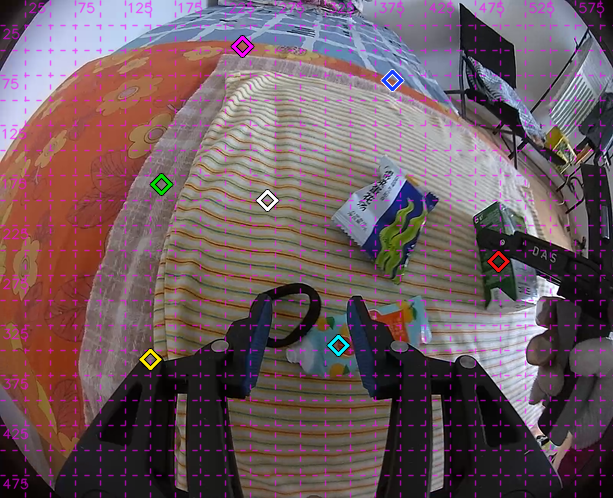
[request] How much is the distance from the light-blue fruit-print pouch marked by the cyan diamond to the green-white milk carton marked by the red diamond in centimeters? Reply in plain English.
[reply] roughly 17.1 centimetres
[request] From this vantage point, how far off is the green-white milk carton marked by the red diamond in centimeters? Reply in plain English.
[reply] It's about 16.7 centimetres away.
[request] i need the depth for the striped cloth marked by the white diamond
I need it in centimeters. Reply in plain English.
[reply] 16.5 centimetres from the camera.
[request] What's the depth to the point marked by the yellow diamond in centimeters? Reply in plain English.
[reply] Its depth is about 6.3 centimetres.
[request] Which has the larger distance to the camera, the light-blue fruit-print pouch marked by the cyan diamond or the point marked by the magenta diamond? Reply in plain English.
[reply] The point marked by the magenta diamond lies farther out.
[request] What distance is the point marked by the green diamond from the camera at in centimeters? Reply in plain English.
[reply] It's about 15.4 centimetres away.
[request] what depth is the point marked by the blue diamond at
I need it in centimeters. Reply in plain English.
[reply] It's roughly 36.0 centimetres from the lens.
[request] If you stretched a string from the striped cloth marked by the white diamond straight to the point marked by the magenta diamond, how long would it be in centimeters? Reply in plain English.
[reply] Just about 36.7 centimetres.
